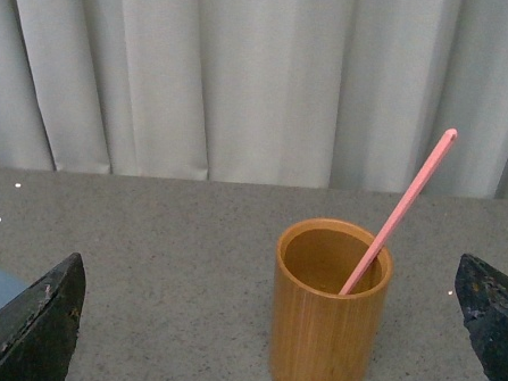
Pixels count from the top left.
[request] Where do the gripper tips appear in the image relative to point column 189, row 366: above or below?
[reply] above
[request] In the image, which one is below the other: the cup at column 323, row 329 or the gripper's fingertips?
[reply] the cup at column 323, row 329
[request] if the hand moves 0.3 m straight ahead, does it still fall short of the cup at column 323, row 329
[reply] no
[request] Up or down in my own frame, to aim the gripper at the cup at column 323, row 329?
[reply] down
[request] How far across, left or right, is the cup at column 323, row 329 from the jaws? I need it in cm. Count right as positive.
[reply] 6.0
